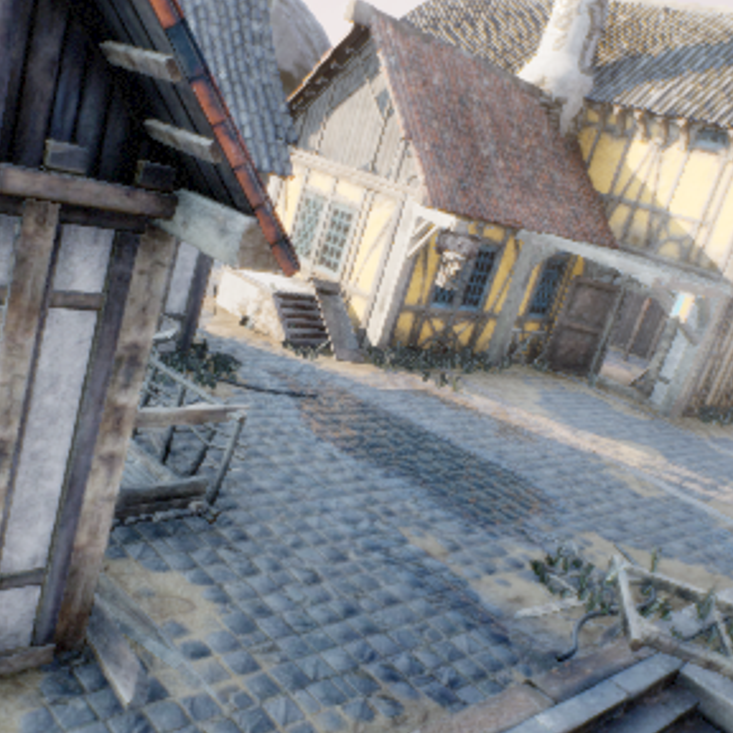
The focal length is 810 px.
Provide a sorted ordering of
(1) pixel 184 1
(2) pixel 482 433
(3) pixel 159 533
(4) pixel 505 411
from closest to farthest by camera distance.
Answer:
(3) pixel 159 533 < (1) pixel 184 1 < (2) pixel 482 433 < (4) pixel 505 411

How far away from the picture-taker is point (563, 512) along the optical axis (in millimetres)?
10399

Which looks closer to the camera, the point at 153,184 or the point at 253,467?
the point at 153,184

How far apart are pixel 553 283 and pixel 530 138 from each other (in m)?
3.16

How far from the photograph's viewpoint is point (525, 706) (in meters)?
6.17

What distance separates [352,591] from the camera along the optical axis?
7089 millimetres

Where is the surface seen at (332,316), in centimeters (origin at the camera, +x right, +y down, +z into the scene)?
(-67, -91, 1493)

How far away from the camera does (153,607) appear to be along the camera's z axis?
603 centimetres

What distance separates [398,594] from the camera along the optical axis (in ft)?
23.9

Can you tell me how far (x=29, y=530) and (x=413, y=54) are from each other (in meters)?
12.7

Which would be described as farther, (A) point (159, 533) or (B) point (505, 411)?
(B) point (505, 411)

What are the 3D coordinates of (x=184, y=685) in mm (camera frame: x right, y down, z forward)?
(-1216, 2113, 5337)

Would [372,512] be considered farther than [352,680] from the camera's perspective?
Yes

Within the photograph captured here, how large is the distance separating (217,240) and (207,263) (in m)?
7.57

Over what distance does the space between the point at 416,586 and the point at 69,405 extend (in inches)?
159

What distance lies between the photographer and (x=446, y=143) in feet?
48.9

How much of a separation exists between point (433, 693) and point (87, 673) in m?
2.51

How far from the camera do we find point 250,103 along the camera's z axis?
10431mm

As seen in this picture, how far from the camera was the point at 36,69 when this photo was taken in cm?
353

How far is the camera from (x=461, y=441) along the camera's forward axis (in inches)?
469

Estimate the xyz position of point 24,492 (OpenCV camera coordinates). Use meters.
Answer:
(-1.98, 0.72, 4.60)

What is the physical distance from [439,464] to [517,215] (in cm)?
668

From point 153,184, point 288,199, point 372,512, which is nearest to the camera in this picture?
point 153,184
